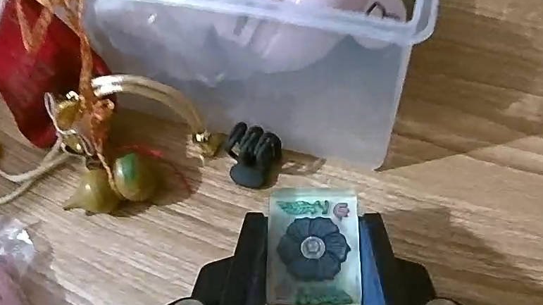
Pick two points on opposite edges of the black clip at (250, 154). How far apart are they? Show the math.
True size ≈ 2.4 cm
Endpoints: (244, 187), (257, 125)
Size in the image = √((257 − 244)² + (187 − 125)²) = 63 px
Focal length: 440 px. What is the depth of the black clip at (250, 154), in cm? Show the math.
Depth = focal length × true size ÷ size in the image = 440 × 2.4 ÷ 63 = 16.8 cm
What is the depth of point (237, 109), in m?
0.157
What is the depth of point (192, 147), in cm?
17.4
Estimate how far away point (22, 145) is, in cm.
17.9
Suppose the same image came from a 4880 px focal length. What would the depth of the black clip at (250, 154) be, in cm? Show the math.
Depth = focal length × true size ÷ size in the image = 4880 × 2.4 ÷ 63 = 185.9 cm
